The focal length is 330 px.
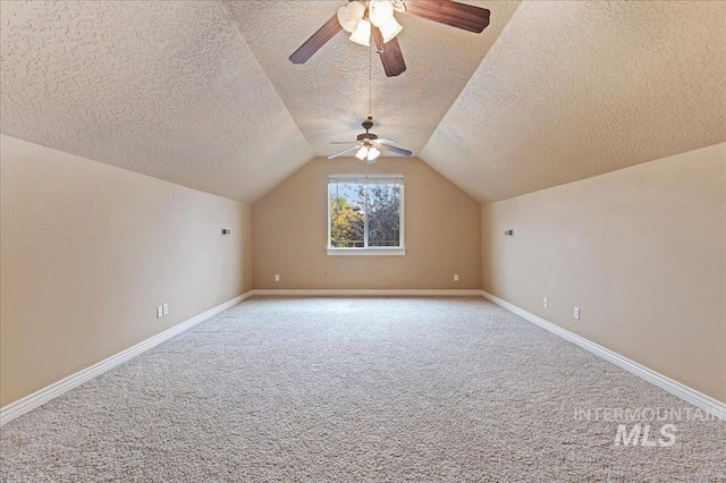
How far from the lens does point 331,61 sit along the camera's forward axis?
2.73 metres

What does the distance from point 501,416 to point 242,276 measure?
4716 mm

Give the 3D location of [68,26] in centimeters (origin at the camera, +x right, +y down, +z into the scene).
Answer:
(-148, -108, 165)

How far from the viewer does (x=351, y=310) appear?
16.2ft

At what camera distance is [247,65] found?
2650 millimetres

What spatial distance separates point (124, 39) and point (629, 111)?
3.20 metres

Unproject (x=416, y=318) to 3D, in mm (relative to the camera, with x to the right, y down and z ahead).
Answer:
(733, 1041, 4469)

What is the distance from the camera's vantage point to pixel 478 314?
4.64 meters

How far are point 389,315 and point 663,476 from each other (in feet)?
10.6

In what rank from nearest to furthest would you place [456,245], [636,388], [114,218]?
[636,388] → [114,218] → [456,245]

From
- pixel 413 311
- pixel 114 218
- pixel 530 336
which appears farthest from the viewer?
pixel 413 311

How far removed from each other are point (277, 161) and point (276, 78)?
2.11 m

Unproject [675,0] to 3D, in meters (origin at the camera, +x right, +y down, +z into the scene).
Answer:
(1.43, -1.11, 1.51)

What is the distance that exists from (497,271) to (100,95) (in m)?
5.32

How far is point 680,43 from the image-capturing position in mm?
1661

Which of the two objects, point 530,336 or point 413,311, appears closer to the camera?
point 530,336

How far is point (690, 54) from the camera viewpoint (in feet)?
5.53

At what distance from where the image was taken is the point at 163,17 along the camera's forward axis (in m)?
1.90

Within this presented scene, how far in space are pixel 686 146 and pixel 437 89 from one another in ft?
6.37

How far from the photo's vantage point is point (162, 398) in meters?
2.27

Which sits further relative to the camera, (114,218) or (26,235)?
(114,218)

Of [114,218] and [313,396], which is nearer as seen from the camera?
[313,396]

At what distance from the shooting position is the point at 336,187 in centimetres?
619
